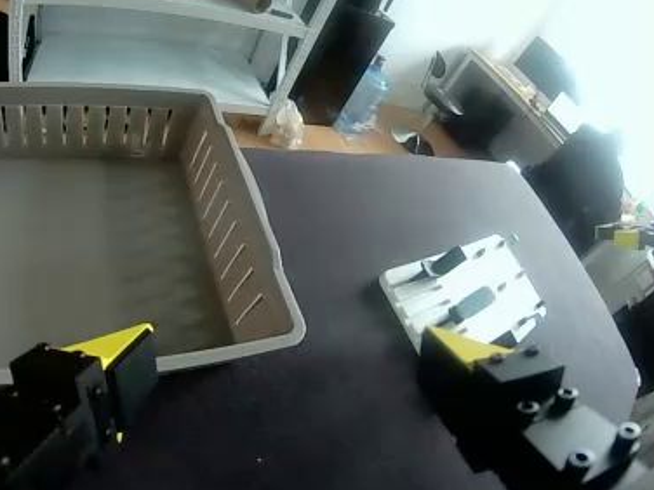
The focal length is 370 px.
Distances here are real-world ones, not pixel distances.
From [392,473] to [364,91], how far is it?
73.23 inches

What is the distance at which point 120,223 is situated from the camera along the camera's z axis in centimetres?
26.8

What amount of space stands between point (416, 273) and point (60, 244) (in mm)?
352

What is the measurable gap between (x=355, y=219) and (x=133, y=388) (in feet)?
1.149

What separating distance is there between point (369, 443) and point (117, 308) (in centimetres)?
22.0

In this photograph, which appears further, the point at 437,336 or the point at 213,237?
the point at 213,237

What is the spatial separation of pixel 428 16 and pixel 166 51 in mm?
1606

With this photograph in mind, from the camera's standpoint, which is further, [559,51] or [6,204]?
[559,51]

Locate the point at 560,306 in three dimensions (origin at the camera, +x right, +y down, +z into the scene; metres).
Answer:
(0.423, 0.124, 0.559)

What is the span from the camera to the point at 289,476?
0.221 m

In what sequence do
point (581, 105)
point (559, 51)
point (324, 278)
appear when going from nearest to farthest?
point (324, 278)
point (581, 105)
point (559, 51)

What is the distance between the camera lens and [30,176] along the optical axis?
237mm

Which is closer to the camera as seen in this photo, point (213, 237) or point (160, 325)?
point (160, 325)

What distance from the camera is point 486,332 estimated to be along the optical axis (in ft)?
1.336

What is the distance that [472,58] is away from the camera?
215.0 cm

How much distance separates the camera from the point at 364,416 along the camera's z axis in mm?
278

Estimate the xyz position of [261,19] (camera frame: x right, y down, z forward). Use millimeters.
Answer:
(-223, -812, 1130)

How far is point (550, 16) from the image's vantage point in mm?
2184

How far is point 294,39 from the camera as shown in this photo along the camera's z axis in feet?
4.828

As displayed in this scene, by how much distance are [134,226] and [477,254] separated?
0.433 metres

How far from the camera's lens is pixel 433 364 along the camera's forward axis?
0.335 feet

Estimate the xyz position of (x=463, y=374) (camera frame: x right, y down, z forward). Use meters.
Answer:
(0.035, 0.033, 0.085)

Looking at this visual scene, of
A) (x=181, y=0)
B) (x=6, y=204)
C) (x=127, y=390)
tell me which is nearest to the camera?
(x=127, y=390)
